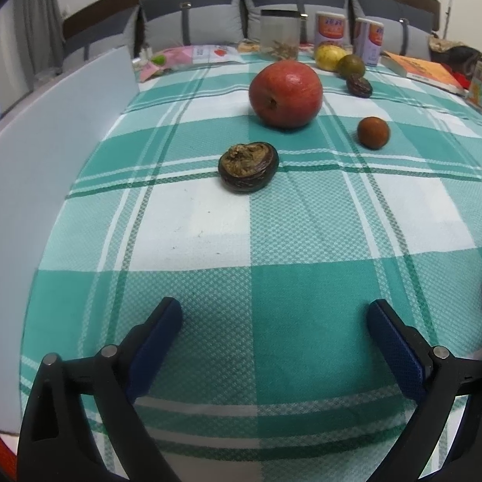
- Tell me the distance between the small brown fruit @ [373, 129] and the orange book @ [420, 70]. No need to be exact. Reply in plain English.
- Roughly 46 cm.
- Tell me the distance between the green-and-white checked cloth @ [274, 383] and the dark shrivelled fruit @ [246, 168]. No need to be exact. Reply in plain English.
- Roughly 12 cm.
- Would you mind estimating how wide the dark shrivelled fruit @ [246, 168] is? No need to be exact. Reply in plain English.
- Best guess: 4 cm.
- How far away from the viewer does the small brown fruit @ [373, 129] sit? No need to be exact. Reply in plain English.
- About 18 cm.
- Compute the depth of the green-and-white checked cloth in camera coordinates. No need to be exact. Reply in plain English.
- Roughly 9 cm from the viewpoint.
